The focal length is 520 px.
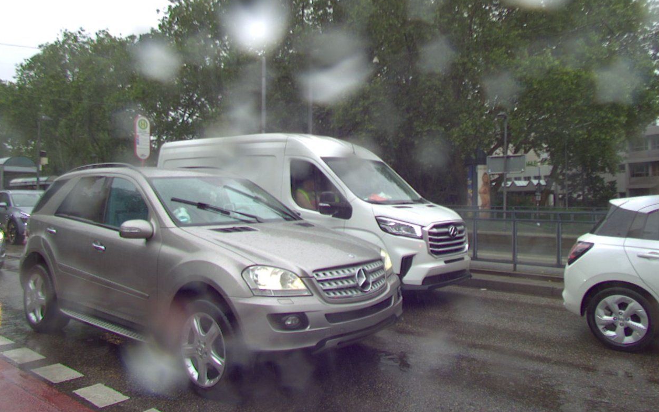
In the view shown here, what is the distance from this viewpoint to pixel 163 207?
438 centimetres

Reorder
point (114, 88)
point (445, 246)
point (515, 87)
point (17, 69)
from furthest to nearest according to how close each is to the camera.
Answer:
point (17, 69) → point (114, 88) → point (515, 87) → point (445, 246)

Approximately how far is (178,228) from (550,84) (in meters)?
29.2

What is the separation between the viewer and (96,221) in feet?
16.5

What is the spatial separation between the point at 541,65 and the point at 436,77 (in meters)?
6.62

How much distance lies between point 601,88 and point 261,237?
97.8ft

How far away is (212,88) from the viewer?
48808 millimetres

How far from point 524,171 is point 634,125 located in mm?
17621

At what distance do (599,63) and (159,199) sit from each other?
35.2 metres

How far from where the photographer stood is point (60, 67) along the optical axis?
200 ft

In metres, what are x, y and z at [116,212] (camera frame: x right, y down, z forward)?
(-1.98, 0.06, 4.83)

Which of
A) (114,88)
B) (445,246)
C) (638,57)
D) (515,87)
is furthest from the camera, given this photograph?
(114,88)

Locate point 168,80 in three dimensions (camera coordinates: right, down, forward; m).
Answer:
(-13.55, -10.24, 43.18)

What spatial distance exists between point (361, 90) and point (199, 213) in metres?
30.2

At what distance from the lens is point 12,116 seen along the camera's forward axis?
56.7 metres

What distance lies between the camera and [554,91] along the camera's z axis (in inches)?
1165

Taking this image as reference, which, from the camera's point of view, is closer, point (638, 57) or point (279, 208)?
point (279, 208)

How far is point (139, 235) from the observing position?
4.27m

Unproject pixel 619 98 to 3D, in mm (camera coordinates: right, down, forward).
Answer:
(15954, -5735, 28993)

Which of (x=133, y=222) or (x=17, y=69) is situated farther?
(x=17, y=69)

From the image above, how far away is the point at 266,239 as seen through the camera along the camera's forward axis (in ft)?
13.2

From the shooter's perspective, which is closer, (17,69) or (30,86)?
(30,86)

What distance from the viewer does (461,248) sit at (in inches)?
282
